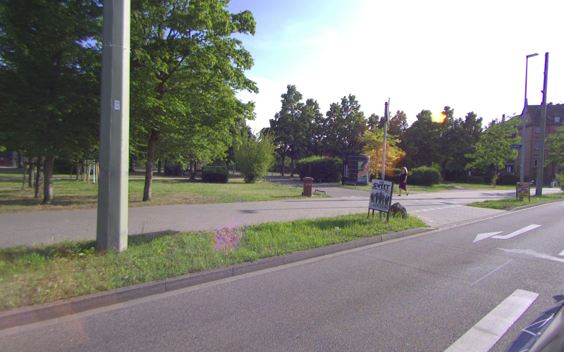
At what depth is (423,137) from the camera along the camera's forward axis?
52462 mm

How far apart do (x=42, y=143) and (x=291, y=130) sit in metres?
37.3

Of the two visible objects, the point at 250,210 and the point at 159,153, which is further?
the point at 159,153

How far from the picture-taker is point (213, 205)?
10.3m

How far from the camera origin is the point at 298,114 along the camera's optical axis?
4892 cm

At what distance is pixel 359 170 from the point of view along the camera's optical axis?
27.3 metres

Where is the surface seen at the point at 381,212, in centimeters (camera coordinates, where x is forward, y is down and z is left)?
(1030, 116, -330)

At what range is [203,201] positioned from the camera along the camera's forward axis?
11373 millimetres

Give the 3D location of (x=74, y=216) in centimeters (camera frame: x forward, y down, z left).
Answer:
(738, 93, 490)

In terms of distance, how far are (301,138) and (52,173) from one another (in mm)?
37064

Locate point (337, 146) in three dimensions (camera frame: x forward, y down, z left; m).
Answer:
(47.84, -4.34, -8.46)

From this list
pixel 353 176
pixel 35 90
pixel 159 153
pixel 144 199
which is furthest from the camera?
pixel 353 176

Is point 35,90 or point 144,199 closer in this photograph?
point 35,90

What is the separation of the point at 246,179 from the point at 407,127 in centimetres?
3593

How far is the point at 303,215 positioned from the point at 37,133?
825 centimetres

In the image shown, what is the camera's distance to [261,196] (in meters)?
13.7

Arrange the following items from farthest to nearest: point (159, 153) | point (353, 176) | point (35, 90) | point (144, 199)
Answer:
point (353, 176) > point (159, 153) > point (144, 199) > point (35, 90)

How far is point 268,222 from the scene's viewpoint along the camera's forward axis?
7632mm

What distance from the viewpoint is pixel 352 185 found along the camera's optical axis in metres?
24.5

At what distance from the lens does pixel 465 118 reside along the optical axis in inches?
2149

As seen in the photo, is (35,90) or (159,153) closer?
(35,90)

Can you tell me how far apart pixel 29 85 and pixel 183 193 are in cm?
739

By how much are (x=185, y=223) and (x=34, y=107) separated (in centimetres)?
628
